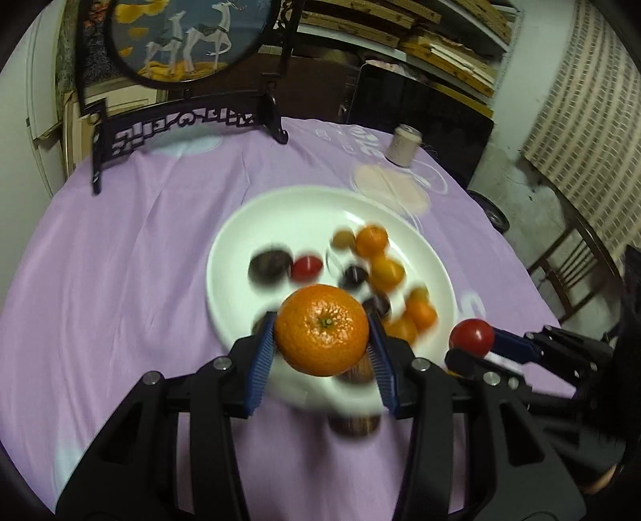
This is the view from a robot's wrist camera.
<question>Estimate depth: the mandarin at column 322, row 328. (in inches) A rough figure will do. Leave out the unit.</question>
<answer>4</answer>
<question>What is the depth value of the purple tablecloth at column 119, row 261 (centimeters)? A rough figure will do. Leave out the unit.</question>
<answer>20</answer>
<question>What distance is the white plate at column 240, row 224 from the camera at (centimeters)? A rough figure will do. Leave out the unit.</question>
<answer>24</answer>
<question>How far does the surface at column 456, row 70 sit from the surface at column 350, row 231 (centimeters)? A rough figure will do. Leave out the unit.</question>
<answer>138</answer>
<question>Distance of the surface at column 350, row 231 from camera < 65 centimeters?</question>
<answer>Yes.</answer>
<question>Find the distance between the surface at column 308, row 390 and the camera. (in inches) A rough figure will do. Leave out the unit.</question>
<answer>7</answer>
